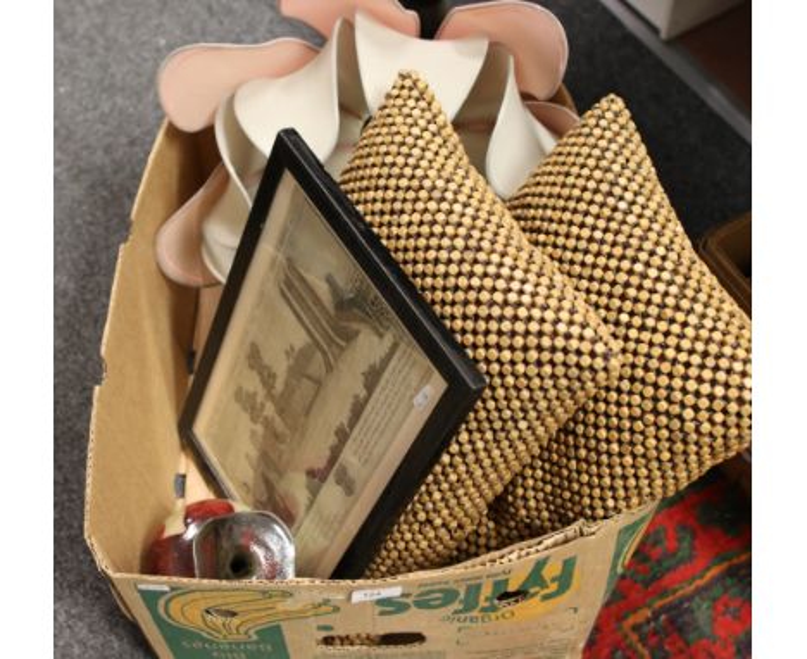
how far is the gold beaded cushion @ x=476, y=311 from the black picture frame @ x=400, y=309 in real life
In m, please.

0.06 m.

